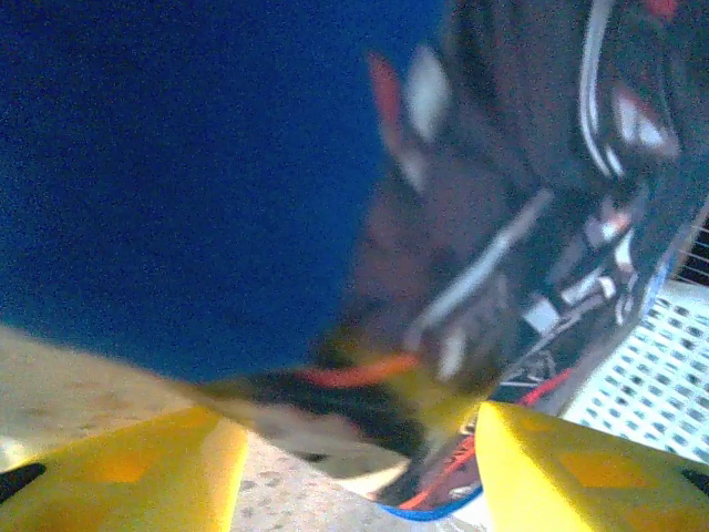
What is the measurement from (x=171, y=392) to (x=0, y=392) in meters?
0.026

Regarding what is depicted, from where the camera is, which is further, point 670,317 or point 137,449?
point 670,317

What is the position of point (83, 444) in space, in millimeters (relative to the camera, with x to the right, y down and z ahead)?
(-44, 29, 70)

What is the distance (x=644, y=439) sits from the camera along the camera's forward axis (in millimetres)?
315

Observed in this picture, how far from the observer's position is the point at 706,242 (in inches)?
17.91

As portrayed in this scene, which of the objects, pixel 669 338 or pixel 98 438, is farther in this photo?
pixel 669 338

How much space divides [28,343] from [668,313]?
15.56 inches

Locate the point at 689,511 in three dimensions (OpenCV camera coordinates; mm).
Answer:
(44, 32, 56)

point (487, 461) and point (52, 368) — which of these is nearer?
point (52, 368)

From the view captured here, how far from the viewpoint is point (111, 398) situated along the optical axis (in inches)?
2.77

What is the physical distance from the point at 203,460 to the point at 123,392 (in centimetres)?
1.8

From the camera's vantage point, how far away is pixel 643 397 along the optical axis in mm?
325

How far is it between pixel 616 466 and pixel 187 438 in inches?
2.78

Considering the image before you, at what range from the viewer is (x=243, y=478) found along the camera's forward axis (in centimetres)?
10.7

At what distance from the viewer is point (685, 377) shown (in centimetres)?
30.9

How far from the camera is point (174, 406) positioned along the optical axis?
80 millimetres

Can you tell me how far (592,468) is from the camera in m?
0.070
